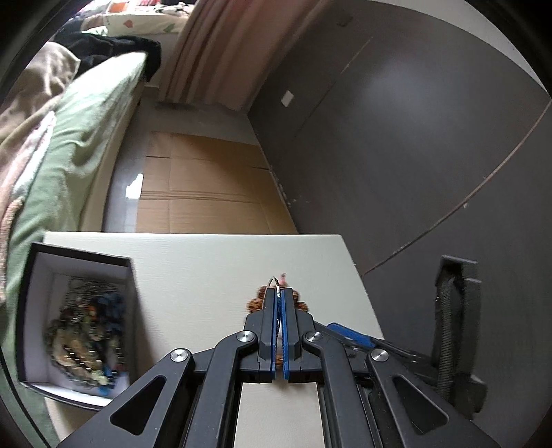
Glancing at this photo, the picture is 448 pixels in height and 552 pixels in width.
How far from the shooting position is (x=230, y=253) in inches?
9.59

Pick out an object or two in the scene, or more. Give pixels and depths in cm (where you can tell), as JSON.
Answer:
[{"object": "thin silver bangle", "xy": [273, 281]}, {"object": "white table", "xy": [207, 269], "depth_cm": 21.9}, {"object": "open black jewelry box", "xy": [76, 324]}, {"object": "dark wall", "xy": [414, 138], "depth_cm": 51.1}]

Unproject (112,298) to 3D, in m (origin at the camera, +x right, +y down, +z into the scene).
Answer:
(-0.140, 0.050, 0.135)

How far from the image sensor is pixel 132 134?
819mm

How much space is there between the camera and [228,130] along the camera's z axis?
47.76 inches

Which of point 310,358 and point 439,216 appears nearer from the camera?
point 310,358

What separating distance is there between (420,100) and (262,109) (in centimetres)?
106.7

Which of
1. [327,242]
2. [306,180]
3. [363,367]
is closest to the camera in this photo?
[363,367]

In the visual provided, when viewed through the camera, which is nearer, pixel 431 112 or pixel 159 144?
pixel 431 112

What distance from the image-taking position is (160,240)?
208mm

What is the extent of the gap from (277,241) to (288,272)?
0.152 ft

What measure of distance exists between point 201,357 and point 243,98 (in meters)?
1.574

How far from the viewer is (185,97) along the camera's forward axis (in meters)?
1.065

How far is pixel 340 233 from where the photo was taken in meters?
0.786

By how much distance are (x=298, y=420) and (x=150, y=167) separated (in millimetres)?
994

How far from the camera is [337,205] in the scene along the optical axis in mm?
795

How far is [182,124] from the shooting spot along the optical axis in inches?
40.83

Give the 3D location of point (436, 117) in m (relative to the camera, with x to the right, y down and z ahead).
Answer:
(0.488, -0.377, 0.432)
